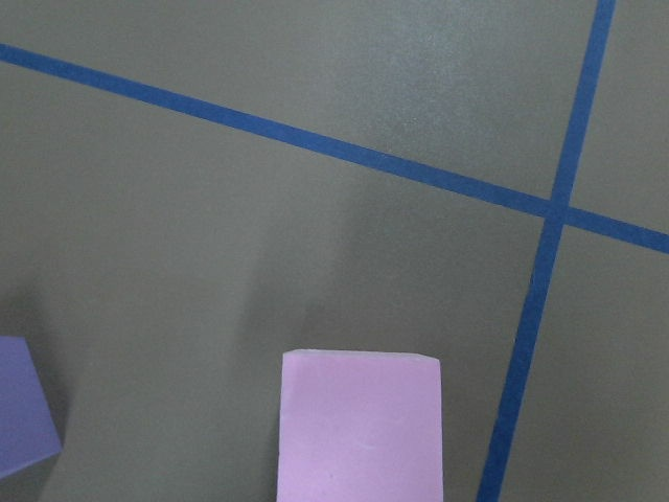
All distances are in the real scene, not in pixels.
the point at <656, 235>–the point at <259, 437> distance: 8.0 in
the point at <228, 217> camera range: 8.9 in
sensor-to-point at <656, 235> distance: 8.7 in
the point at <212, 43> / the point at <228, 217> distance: 3.5 in
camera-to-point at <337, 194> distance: 8.9 in
